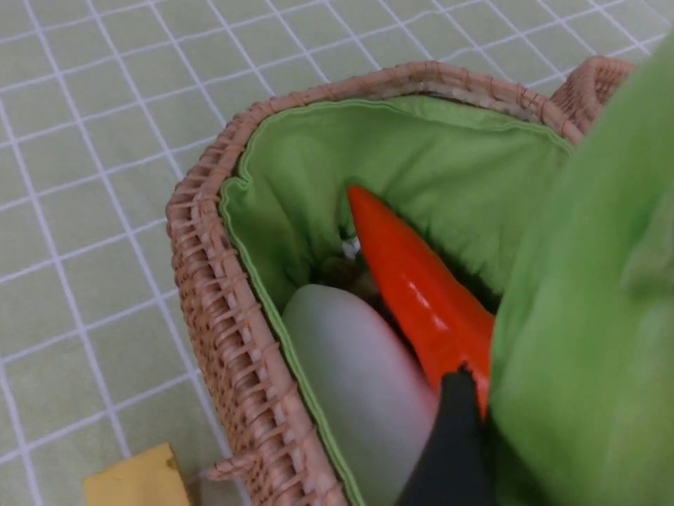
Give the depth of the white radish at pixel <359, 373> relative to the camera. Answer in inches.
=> 9.7
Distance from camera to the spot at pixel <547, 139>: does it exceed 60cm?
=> No
